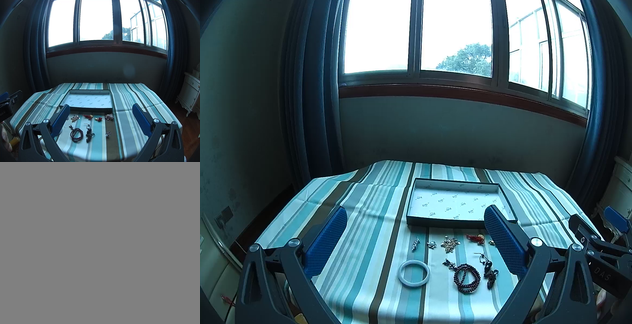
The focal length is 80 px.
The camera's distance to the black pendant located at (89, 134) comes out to 11.3 inches.
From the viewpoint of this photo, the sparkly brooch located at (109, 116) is 14.7 inches away.
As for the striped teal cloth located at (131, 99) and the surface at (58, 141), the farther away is the striped teal cloth located at (131, 99).
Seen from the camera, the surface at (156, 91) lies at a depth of 45.2 inches.
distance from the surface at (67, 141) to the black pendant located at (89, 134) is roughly 4.1 inches
